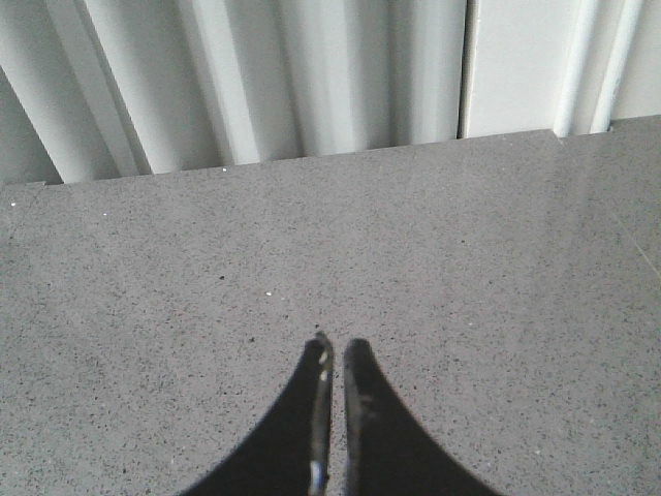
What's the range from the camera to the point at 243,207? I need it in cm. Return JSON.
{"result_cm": 60.9}
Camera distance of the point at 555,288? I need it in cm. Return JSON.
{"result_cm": 46.8}
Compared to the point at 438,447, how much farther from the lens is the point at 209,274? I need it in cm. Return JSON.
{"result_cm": 45.5}
